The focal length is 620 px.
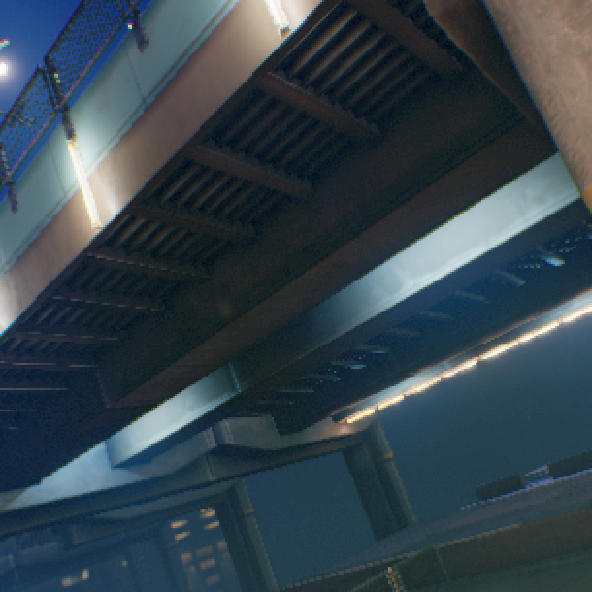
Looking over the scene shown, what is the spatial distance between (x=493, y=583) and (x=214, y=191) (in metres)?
11.0

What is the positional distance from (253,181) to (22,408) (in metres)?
12.1

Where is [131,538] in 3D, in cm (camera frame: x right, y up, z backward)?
(-1823, -2685, -6515)

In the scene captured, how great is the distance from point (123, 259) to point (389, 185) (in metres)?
5.66

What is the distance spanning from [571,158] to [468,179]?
19.3 ft

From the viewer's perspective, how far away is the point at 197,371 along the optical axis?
17.1m

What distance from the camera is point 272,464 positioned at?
35.4m

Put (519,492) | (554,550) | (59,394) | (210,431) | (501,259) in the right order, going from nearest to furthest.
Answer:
(554,550) < (501,259) < (59,394) < (210,431) < (519,492)

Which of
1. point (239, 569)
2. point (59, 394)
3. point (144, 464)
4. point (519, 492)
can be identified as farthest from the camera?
point (239, 569)

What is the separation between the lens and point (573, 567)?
42.6 feet

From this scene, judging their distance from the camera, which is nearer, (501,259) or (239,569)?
(501,259)

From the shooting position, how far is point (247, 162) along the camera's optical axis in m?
11.7

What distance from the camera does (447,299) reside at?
27.0 metres

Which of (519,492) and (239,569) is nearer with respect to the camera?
(519,492)

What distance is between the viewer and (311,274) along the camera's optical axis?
13385mm

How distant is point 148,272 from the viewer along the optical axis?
13.7 metres

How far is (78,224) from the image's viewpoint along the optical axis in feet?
40.3

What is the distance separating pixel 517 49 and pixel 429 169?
5069 millimetres

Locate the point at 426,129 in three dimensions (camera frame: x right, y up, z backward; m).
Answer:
(2.29, 2.88, -11.55)

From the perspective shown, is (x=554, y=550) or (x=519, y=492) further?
(x=519, y=492)

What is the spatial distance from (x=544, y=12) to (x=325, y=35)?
4300mm

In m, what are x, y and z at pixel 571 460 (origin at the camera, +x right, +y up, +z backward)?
(15.70, -9.56, -34.83)

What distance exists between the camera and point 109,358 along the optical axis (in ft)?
56.9
